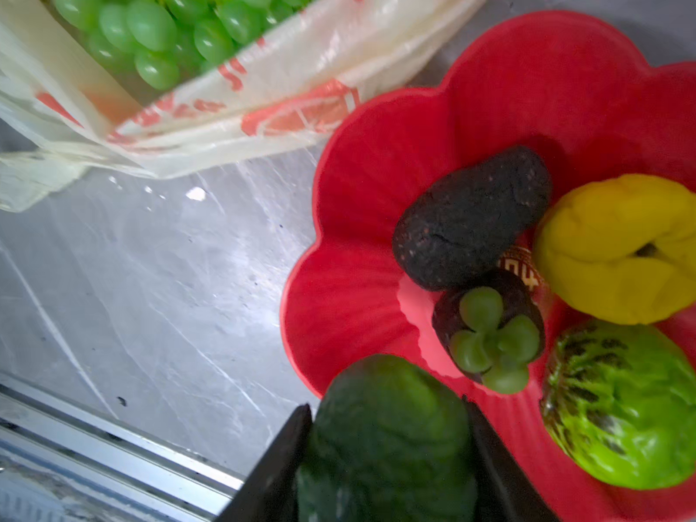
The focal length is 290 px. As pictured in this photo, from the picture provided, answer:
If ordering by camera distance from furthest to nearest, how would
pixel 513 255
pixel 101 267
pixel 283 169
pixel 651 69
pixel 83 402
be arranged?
pixel 83 402
pixel 101 267
pixel 283 169
pixel 513 255
pixel 651 69

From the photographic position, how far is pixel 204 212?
21.7cm

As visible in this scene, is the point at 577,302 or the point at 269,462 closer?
the point at 269,462

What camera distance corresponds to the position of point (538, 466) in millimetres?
173

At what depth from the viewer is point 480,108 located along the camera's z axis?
0.140 m

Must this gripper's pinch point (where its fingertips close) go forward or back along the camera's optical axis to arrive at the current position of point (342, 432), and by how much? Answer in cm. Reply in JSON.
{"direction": "back", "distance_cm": 1.7}

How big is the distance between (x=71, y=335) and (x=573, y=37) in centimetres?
37.8

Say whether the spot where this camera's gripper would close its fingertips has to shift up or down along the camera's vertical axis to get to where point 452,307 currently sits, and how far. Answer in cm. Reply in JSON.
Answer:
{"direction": "up", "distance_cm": 2.5}

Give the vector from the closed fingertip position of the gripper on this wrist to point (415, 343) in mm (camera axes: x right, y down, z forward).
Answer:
(37, 5, 103)

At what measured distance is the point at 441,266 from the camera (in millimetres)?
138

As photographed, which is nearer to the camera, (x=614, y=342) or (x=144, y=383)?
(x=614, y=342)

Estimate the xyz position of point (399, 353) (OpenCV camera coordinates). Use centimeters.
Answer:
(3.6, 5.8, 19.4)

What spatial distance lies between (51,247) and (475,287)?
30.7 cm

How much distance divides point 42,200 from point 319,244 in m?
0.232

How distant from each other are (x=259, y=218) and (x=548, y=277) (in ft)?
0.587

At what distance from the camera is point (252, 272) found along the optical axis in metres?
0.218

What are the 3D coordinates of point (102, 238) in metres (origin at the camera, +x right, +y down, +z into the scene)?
(-0.180, -0.016, 0.239)

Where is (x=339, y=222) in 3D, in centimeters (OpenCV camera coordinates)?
(-0.3, -2.0, 15.7)

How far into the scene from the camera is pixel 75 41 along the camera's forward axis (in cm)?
17.0

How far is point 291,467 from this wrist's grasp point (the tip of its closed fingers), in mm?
30

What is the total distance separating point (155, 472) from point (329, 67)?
0.322 meters

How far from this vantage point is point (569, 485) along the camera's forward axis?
160 millimetres

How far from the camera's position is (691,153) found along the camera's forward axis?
0.387 feet

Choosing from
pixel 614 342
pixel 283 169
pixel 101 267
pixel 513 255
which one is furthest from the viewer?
pixel 101 267

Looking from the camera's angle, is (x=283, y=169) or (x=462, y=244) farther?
(x=283, y=169)

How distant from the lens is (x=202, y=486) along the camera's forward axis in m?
0.265
